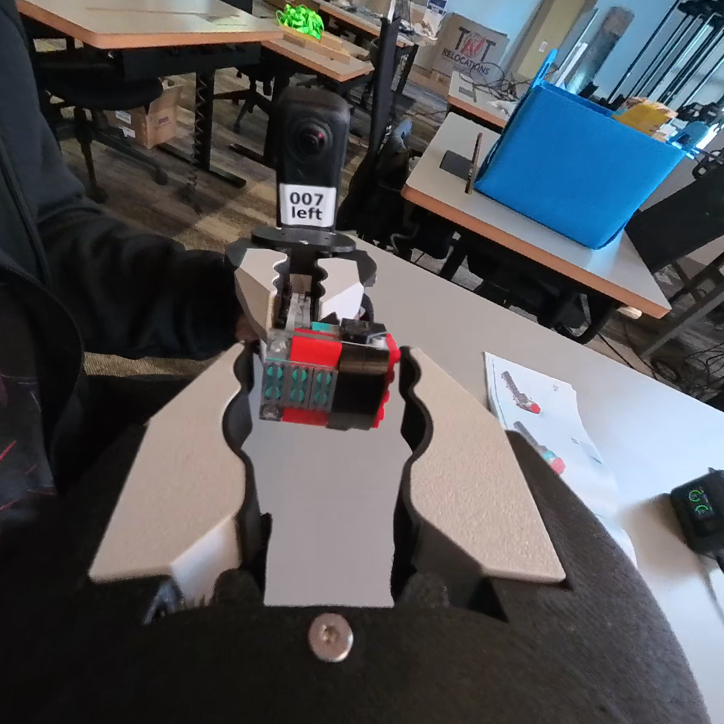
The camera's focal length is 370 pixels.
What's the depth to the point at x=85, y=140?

1.731 m

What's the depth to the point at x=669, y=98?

5.198 m

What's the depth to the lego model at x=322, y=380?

0.126 m

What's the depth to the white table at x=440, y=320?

0.536 m

